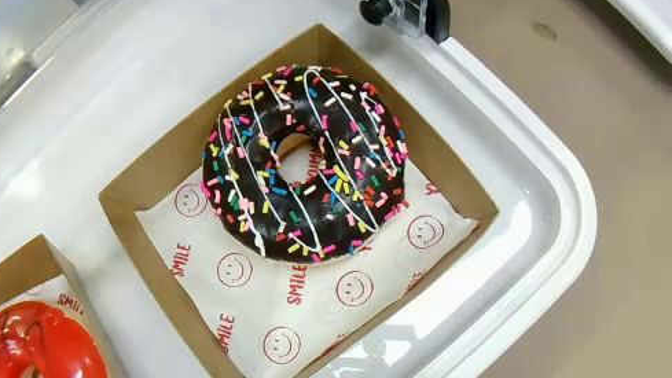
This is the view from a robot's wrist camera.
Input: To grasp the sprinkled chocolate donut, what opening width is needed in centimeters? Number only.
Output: 9.0
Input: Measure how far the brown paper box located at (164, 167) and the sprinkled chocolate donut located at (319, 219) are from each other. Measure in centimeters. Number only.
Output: 8.7
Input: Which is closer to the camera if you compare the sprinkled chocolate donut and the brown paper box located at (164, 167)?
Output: sprinkled chocolate donut
